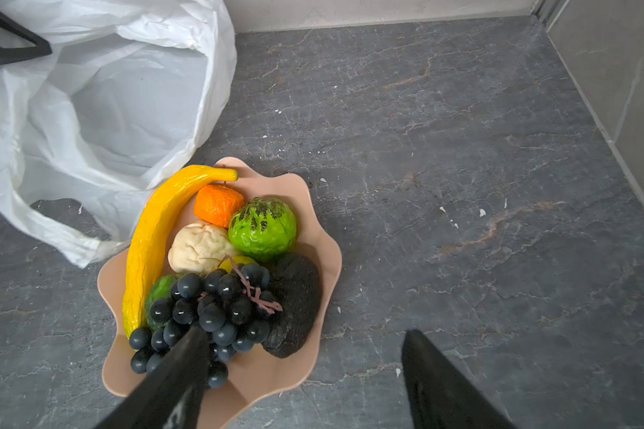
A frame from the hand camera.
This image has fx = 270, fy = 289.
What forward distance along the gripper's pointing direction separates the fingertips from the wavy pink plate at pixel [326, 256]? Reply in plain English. The wavy pink plate is 16.0 centimeters ahead.
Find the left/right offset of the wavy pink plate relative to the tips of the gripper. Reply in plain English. For the wavy pink plate: 2.3 centimeters to the right.
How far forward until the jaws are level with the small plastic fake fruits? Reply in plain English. The small plastic fake fruits are 16.9 centimeters ahead.
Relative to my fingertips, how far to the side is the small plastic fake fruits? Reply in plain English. 4.2 centimeters to the left, roughly.
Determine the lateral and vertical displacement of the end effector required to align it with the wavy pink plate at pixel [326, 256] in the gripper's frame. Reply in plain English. The alignment correction needed for the wavy pink plate at pixel [326, 256] in the gripper's own frame is 2.3 centimeters to the right and 10.3 centimeters down.
